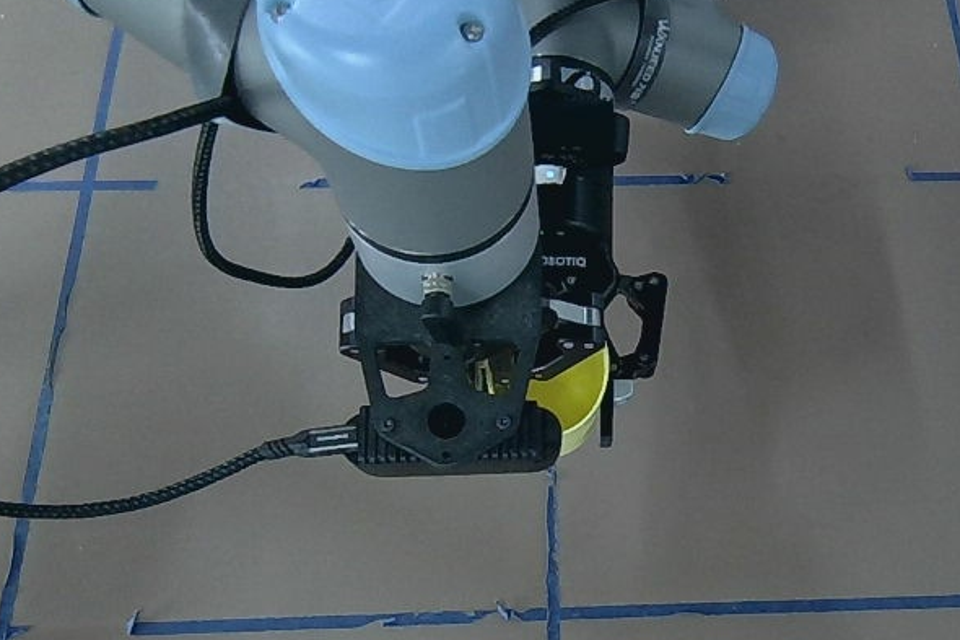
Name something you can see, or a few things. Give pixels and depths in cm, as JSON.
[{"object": "black braided cable", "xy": [319, 440], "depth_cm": 44.6}]
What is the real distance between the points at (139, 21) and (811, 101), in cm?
79.1
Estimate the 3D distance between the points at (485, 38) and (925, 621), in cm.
63.2
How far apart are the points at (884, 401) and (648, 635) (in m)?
0.281
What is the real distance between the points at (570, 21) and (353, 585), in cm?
42.6
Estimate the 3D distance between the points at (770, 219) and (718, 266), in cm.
7.1
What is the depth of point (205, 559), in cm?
84.2
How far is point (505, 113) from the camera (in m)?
0.351
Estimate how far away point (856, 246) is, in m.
0.978
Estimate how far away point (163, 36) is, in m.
0.359
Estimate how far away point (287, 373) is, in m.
0.905
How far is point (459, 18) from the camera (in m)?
0.316
